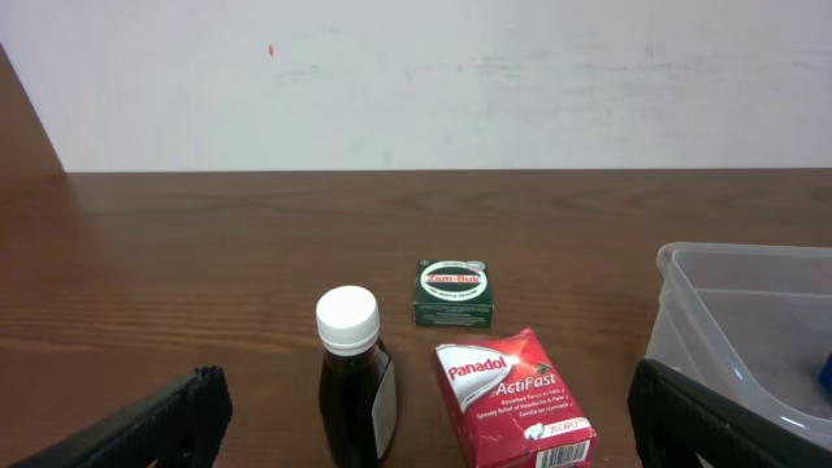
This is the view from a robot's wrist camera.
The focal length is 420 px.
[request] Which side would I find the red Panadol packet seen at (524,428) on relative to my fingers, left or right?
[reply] right
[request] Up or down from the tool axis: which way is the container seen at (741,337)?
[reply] down
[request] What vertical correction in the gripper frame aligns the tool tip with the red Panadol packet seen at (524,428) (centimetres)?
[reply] down 12.2
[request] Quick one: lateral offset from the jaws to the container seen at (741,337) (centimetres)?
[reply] right 22.2
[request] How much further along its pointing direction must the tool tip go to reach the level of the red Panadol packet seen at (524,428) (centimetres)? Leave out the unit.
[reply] 8.8
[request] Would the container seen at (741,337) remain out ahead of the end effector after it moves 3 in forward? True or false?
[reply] True
